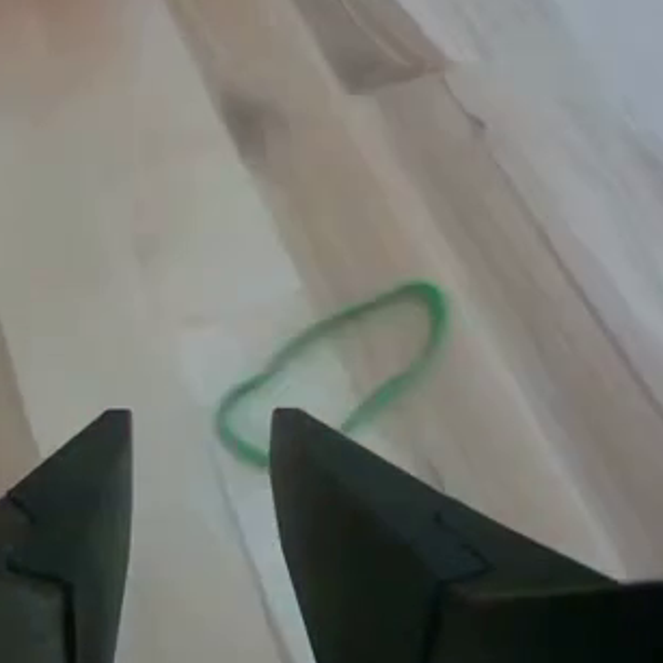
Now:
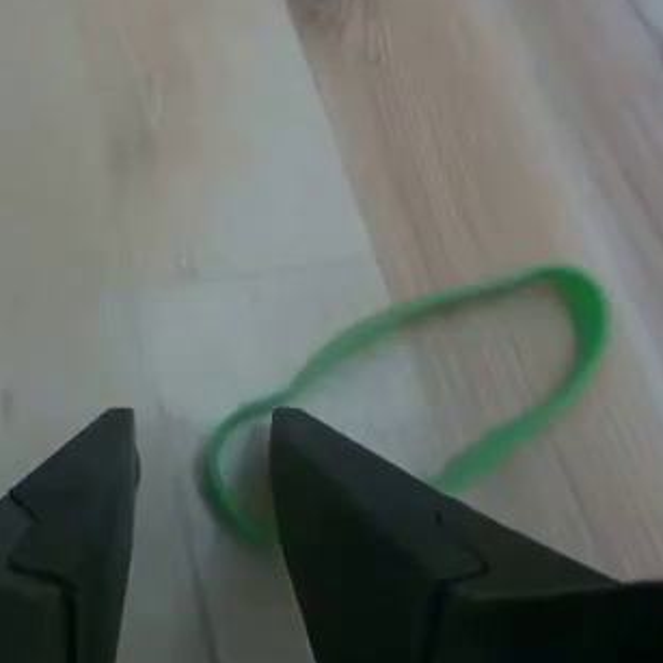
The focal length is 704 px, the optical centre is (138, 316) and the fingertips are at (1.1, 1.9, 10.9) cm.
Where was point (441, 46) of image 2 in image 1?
[331, 146]
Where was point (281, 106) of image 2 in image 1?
[234, 203]
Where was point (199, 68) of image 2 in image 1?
[179, 185]
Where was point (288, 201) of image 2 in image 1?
[247, 264]
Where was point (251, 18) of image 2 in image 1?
[205, 147]
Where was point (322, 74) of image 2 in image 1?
[258, 179]
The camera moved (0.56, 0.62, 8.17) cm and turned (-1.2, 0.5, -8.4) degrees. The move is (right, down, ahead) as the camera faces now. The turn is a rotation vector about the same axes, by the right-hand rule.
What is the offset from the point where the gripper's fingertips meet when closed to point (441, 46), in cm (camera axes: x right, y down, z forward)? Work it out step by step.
In image 1: (331, 146)
Lens distortion: small
Corrected for the turn = (331, 146) rotated by (1.2, -0.5, 8.4) degrees = (349, 161)
Parallax in y = 161 − 46 = 115 px
Pixels from centre = 161 − 316 = -155 px
Depth = (focal length × move down − pixels from centre × move ahead) / parallax = (704 × 0.62 − (-155) × 8.17) / 115 = (436.48 − (-1266.35)) / 115 = 1702.83 / 115 = 14.8 cm
Right of the camera = (x − centre x) × depth / focal length = (441 − 138) × 14.8 / 704 = 6.4 cm
Down from the camera = (y − centre y) × depth / focal length = (46 − 316) × 14.8 / 704 = -5.7 cm
Offset = (right, down, depth) − fingertips = (6.4, -5.7, 14.8) − (1.1, 1.9, 10.9) = (5.3, -7.6, 3.9) cm
Between the fingers? no
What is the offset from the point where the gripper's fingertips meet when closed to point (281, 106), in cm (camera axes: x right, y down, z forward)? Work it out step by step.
In image 1: (234, 203)
Lens distortion: small
Corrected for the turn = (234, 203) rotated by (1.2, -0.5, 8.4) degrees = (245, 203)
Parallax in y = 203 − 106 = 97 px
Pixels from centre = 203 − 316 = -113 px
Depth = (focal length × move down − pixels from centre × move ahead) / parallax = (704 × 0.62 − (-113) × 8.17) / 97 = (436.48 − (-923.21)) / 97 = 1359.69 / 97 = 14.0 cm
Right of the camera = (x − centre x) × depth / focal length = (281 − 138) × 14.0 / 704 = 2.8 cm
Down from the camera = (y − centre y) × depth / focal length = (106 − 316) × 14.0 / 704 = -4.2 cm
Offset = (right, down, depth) − fingertips = (2.8, -4.2, 14.0) − (1.1, 1.9, 10.9) = (1.7, -6.1, 3.1) cm
Between the fingers? no
